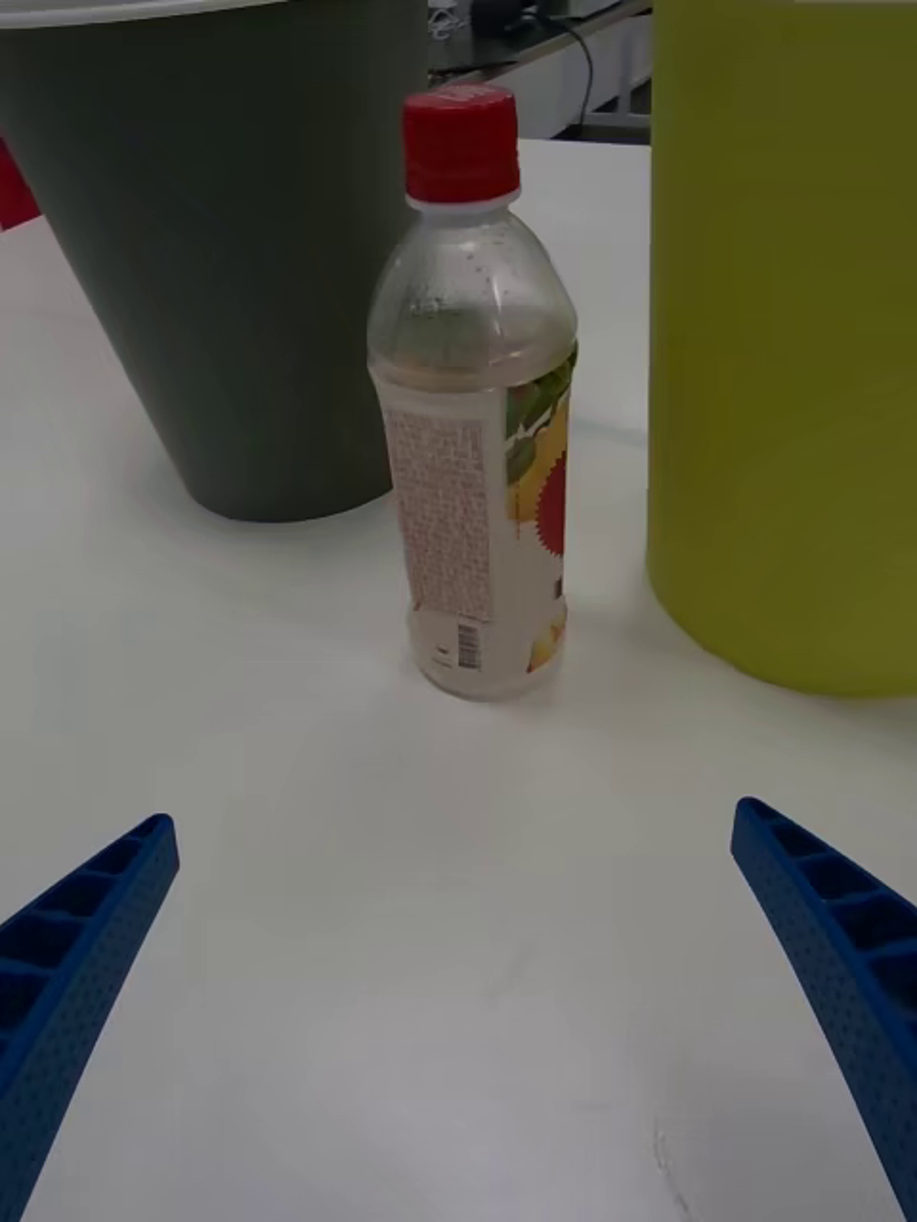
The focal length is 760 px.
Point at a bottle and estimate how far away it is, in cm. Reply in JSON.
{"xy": [472, 350], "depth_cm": 21.2}
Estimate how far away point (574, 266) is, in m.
0.654
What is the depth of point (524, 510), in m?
0.253
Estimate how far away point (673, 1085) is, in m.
0.208
